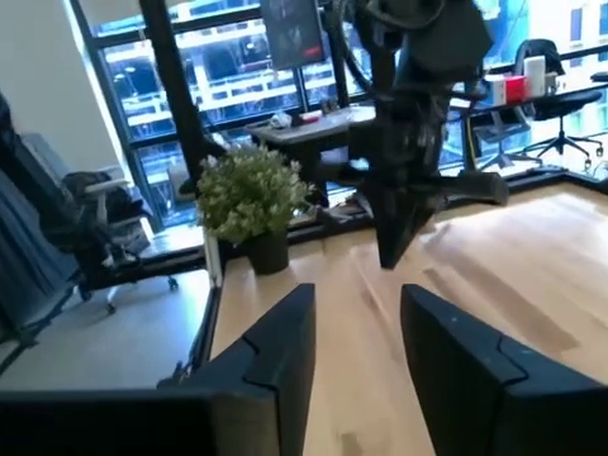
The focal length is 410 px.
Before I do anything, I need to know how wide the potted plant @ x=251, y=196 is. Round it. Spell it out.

Six inches.

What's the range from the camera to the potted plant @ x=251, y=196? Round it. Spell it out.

Twenty-five inches.

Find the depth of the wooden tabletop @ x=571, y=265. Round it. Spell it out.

Twenty-two inches.

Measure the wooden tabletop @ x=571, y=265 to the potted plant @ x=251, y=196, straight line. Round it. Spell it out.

Nineteen inches.

